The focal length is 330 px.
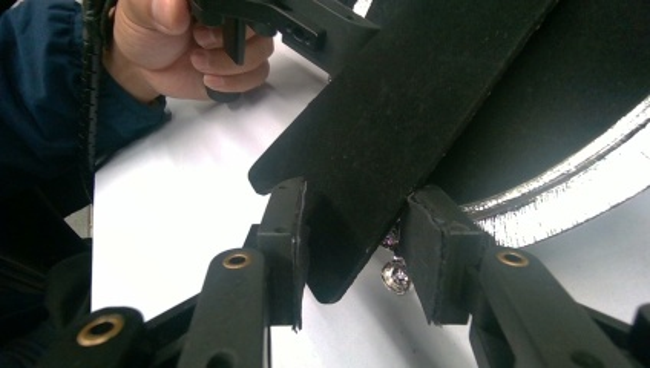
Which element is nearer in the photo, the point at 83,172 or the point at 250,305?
the point at 250,305

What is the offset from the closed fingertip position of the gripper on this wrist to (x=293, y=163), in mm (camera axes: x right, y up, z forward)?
(-20, 14, 6)

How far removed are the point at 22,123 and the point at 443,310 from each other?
1.016 ft

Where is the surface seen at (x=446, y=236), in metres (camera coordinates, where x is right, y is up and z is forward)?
(0.025, -0.011, 0.068)

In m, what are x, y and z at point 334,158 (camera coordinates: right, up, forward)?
(0.003, 0.007, 0.100)

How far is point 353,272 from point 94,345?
0.189 ft

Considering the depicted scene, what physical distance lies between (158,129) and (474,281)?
0.892ft

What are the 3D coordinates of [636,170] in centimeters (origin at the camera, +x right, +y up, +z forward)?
(6.8, 0.3, 7.2)

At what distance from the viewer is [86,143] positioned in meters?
0.251

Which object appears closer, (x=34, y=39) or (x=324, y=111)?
(x=324, y=111)

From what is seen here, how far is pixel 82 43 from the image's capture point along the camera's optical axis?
0.721ft

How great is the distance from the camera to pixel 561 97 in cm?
8.7

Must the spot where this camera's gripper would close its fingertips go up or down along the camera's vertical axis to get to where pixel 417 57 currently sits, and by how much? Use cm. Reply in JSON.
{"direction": "up", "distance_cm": 5.1}

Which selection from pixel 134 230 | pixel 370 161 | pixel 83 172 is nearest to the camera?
pixel 370 161

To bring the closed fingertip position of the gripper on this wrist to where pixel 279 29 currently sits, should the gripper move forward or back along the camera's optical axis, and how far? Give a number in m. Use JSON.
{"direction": "forward", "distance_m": 0.029}

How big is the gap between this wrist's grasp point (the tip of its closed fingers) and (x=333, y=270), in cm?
2.8

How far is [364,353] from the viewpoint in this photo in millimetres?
113

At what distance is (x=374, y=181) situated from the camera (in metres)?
0.090

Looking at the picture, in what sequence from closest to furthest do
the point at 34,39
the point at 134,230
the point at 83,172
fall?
1. the point at 134,230
2. the point at 34,39
3. the point at 83,172

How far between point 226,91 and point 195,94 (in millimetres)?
30

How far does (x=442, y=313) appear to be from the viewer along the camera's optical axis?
73 mm

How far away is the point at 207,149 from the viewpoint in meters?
0.229

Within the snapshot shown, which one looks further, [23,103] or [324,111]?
[23,103]

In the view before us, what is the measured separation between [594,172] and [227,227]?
5.99 inches

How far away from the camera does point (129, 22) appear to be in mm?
189

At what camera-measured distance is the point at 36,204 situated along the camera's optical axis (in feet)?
1.107

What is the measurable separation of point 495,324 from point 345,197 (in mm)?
47
